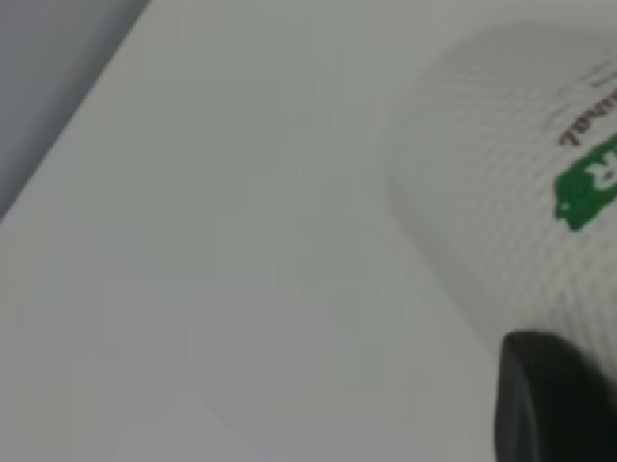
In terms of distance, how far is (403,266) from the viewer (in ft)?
0.823

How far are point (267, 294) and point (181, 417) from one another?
2.71 inches

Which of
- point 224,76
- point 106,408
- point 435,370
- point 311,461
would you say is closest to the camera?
point 435,370

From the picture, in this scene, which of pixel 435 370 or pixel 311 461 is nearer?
pixel 435 370

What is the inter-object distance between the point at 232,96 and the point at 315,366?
0.345 feet

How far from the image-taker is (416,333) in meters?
0.247

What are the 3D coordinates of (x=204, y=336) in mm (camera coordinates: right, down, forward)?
(-40, 40, 316)

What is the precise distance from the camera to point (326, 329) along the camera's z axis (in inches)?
10.73

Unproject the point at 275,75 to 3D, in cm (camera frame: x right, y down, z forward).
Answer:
(-1.2, -5.5, 29.2)

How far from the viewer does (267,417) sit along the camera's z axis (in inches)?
11.43

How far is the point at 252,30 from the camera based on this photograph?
30.1cm

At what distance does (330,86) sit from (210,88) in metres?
0.064

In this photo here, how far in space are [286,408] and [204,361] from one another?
46mm

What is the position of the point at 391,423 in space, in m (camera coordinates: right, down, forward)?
(0.025, 0.058, 0.253)

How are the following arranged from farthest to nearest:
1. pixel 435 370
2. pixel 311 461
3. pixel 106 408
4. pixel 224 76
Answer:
pixel 106 408
pixel 224 76
pixel 311 461
pixel 435 370

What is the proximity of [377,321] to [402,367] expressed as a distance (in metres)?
0.016

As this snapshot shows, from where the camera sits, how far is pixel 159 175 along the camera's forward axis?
13.44 inches

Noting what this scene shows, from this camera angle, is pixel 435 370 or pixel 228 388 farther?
pixel 228 388

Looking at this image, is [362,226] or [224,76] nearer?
[362,226]

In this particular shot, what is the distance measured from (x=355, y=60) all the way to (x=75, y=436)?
0.726ft

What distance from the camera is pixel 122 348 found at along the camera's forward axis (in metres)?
0.355

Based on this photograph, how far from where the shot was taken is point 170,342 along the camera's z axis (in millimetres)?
331

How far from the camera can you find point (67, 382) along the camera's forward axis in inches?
15.20
